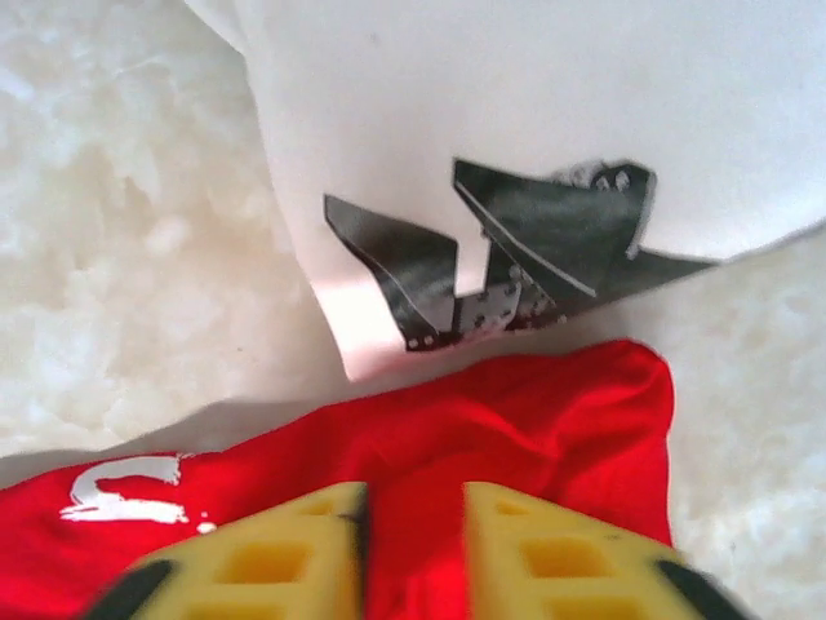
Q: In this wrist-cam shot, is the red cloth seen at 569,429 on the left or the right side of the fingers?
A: right
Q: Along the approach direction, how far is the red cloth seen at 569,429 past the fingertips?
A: 0.076 meters
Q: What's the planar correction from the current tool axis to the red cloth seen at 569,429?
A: 0.055 meters right; 0.043 meters down
